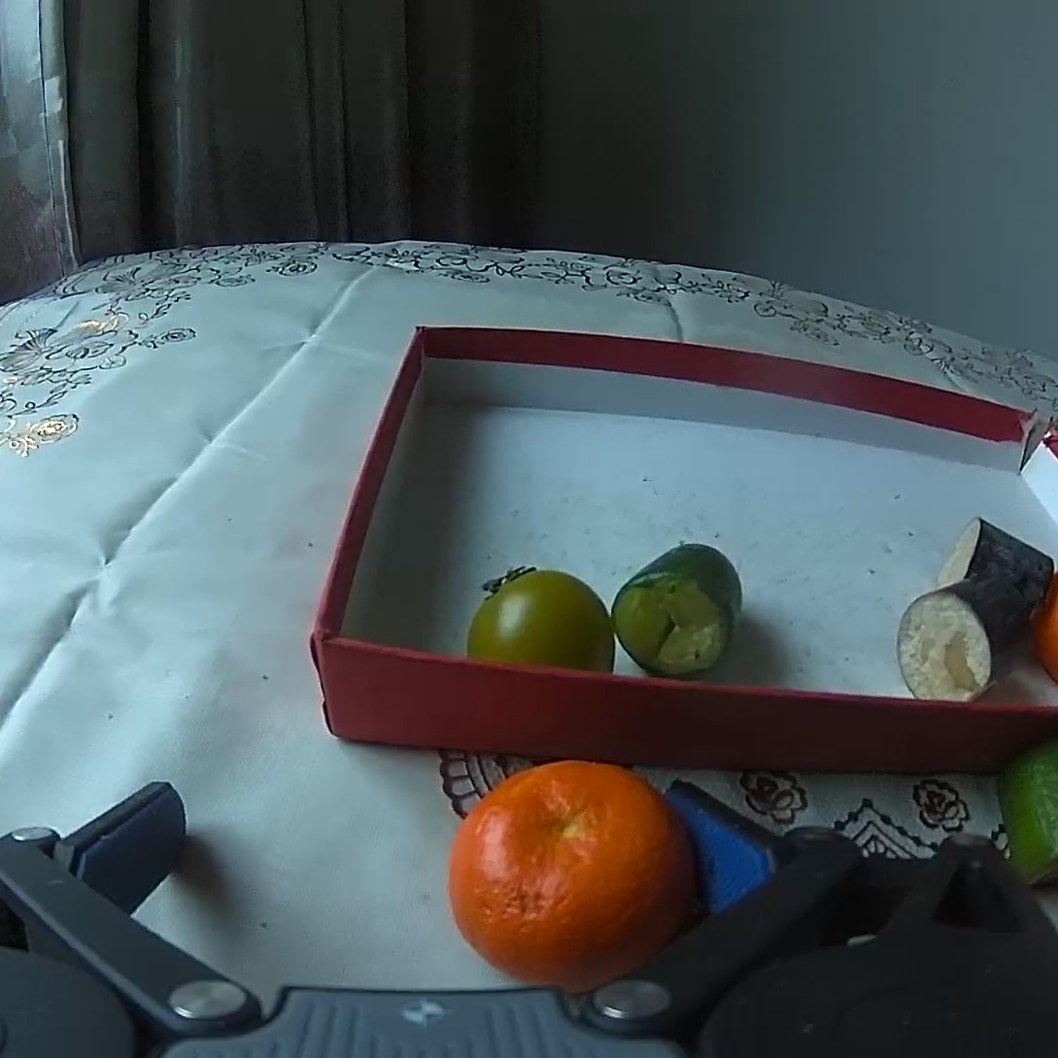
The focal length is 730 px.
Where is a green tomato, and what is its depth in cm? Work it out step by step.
Pixel: (536, 616)
Edge pixels: (477, 611), (610, 624)
Span in pixels = √((610 − 477)² + (624 − 611)²) = 134 px
Real span ≈ 3.0 cm
Depth = focal length × real span ÷ span in pixels = 730 × 3.0 ÷ 134 = 16.3 cm
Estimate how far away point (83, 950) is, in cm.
6.8
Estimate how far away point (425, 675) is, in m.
0.148
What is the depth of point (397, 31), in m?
0.678
